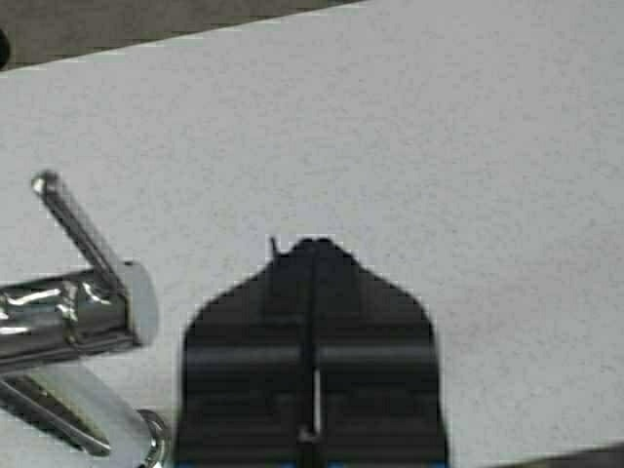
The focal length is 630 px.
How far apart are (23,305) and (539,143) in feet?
1.301

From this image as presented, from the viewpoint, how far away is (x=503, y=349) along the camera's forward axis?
16.19 inches

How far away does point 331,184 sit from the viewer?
50.1 cm

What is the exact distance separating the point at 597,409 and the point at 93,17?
1.894m

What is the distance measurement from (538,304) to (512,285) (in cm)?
2.2

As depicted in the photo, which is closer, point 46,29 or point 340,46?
point 340,46

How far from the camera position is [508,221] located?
0.466 m

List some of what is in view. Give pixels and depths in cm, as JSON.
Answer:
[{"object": "lever", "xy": [83, 245], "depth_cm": 21.5}]

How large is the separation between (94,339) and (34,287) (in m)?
0.033

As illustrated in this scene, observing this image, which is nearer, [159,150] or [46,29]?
[159,150]

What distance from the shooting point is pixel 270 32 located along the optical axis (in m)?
0.615

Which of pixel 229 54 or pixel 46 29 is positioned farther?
pixel 46 29

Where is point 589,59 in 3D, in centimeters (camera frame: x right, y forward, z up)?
(22.0, 55.1, 13.8)

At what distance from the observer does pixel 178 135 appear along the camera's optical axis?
0.545m

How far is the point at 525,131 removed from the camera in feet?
1.684

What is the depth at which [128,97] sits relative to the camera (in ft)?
1.900

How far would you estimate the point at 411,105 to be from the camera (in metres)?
0.541

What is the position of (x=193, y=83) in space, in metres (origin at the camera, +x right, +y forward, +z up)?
(-0.134, 0.582, 0.124)
